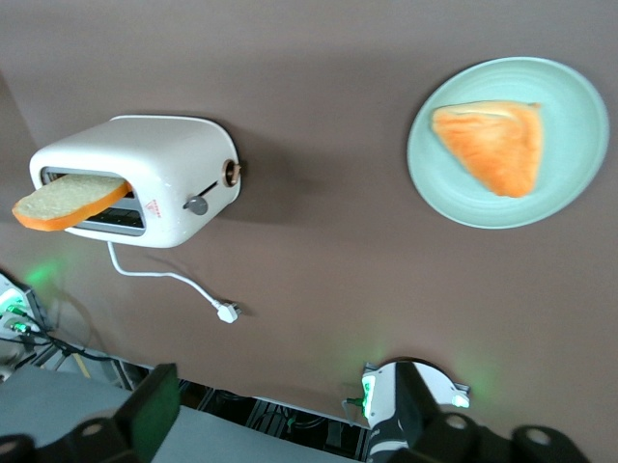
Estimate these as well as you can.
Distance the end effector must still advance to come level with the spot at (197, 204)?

approximately 0.283 metres

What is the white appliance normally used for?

Toasting bread

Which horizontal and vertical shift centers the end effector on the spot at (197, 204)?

left: 0.126 metres, up: 0.049 metres

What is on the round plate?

A triangular piece of toasted bread is on the plate.

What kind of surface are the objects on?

Table

